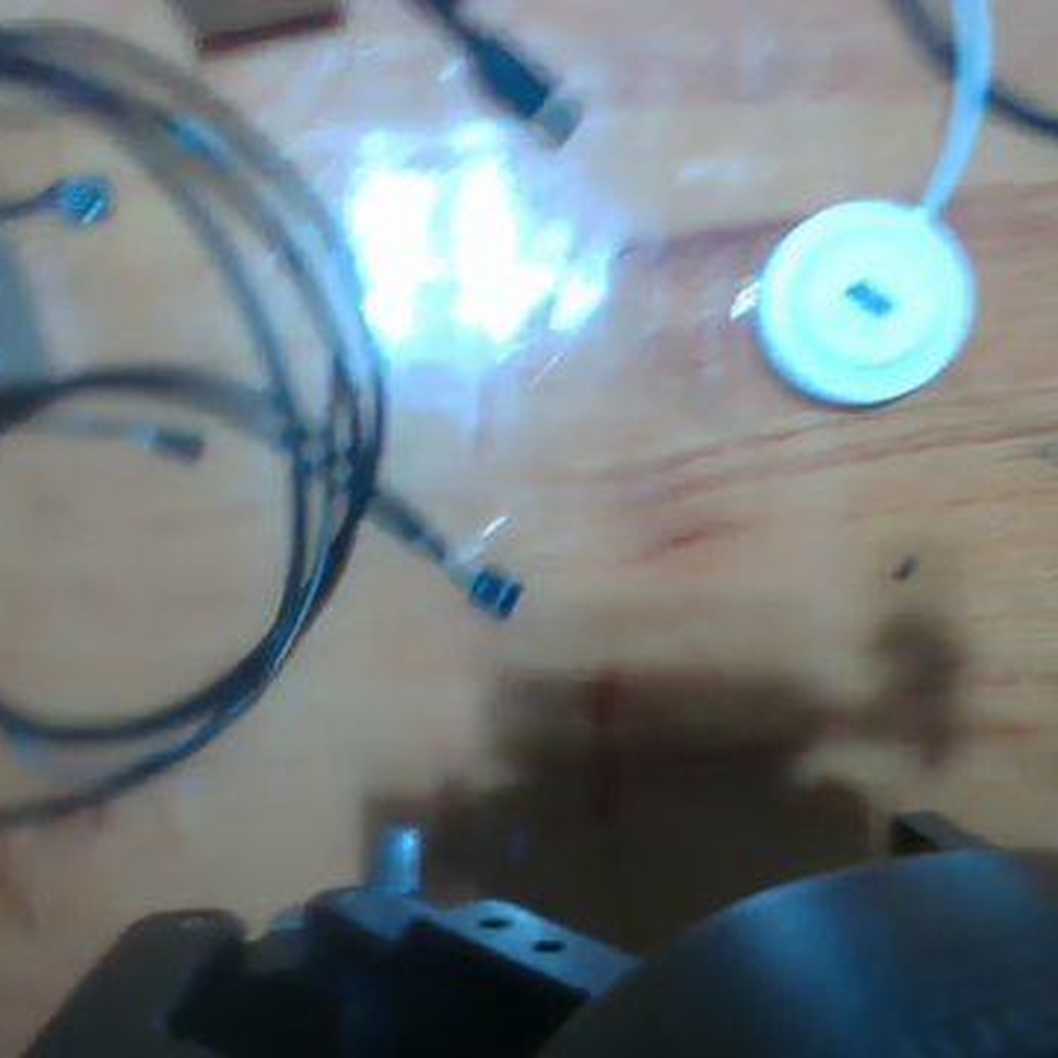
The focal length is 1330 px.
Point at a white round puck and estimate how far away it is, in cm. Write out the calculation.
Pixel: (868, 283)
Edges: (759, 302), (974, 302)
Span in the image = 974 − 759 = 215 px
Actual span ≈ 6.2 cm
Distance = focal length × actual span / span in the image = 1330 × 6.2 / 215 = 38.4 cm
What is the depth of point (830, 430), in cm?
41.6
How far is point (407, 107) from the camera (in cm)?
41.7
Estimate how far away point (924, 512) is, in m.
0.42
